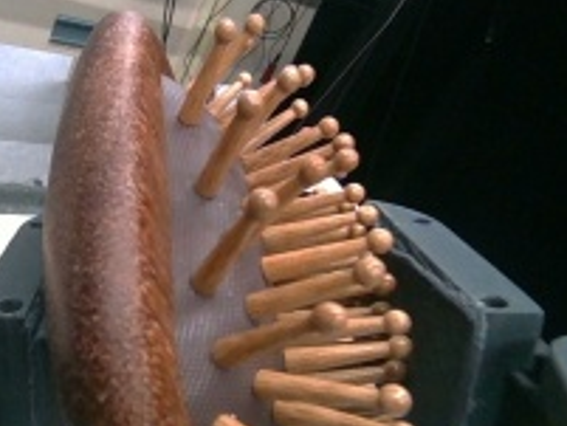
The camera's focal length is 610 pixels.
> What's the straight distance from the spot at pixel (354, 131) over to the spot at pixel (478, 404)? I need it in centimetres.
139.3
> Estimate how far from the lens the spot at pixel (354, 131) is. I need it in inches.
57.2
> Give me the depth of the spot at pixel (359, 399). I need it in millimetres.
82
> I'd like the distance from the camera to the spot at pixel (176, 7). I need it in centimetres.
141.3
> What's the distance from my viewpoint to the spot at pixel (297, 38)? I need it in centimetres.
165.2
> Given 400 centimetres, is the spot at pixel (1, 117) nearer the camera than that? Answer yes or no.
Yes
